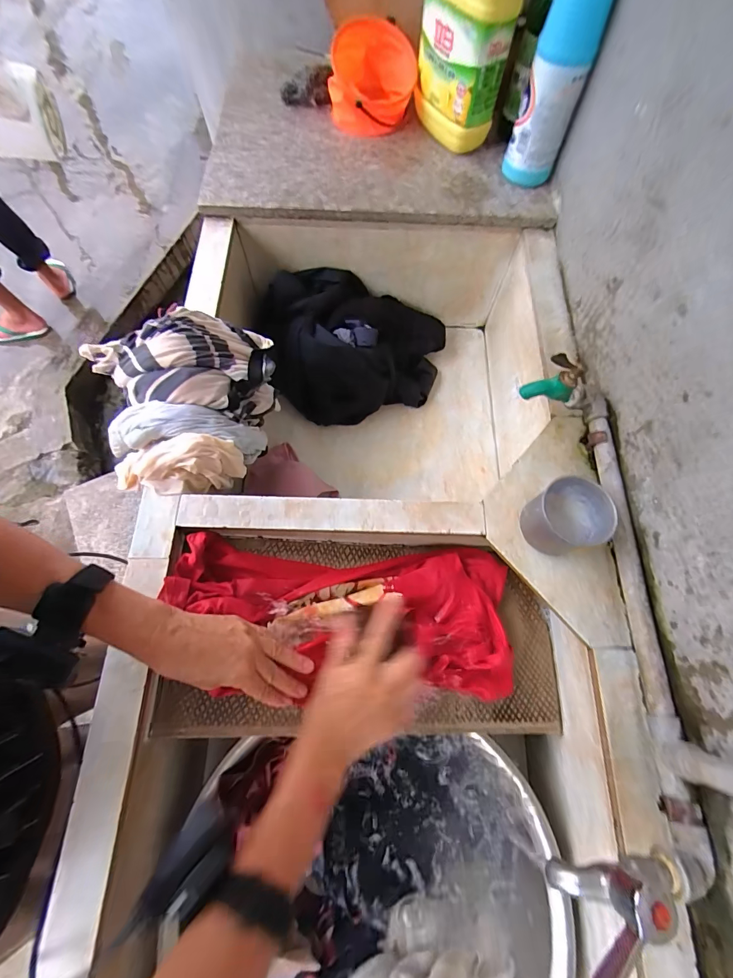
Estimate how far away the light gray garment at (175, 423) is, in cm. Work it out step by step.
Edges: (107, 430), (266, 434)
True size ≈ 19.5 cm
Size in pixels = √((266 - 107)² + (434 - 430)²) = 159 px
Focal length ≈ 390 px
Depth = focal length × true size / size in pixels = 390 × 19.5 / 159 = 47.8 cm
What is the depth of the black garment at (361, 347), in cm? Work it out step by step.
Edges: (253, 326), (445, 326)
True size ≈ 34.1 cm
Size in pixels = 445 - 253 = 192 px
Depth = focal length × true size / size in pixels = 390 × 34.1 / 192 = 69.3 cm
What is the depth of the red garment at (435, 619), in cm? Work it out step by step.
Edges: (176, 561), (514, 657)
True size ≈ 39.9 cm
Size in pixels = √((514 - 176)² + (657 - 561)²) = 351 px
Depth = focal length × true size / size in pixels = 390 × 39.9 / 351 = 44.3 cm
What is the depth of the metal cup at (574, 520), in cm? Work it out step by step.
Edges: (519, 516), (618, 516)
True size ≈ 10.5 cm
Size in pixels = 618 - 519 = 99 px
Depth = focal length × true size / size in pixels = 390 × 10.5 / 99 = 41.4 cm
